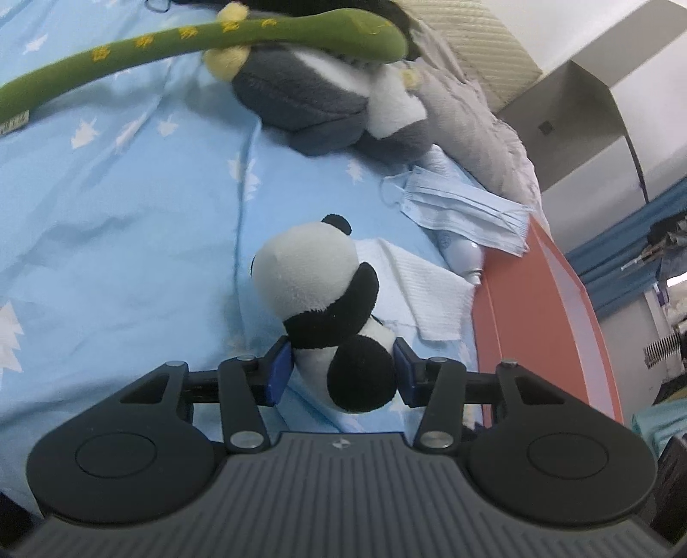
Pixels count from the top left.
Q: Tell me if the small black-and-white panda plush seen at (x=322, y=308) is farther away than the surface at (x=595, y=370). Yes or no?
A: No
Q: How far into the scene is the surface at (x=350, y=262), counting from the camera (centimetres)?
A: Depth: 14.9 cm.
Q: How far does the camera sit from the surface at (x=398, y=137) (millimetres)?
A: That's 353 mm.
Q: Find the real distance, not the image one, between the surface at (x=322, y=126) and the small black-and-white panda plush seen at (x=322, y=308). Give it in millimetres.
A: It's about 231 mm.
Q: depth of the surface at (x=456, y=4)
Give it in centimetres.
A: 123.4 cm from the camera.
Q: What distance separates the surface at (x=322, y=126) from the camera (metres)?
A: Maybe 0.305 m.
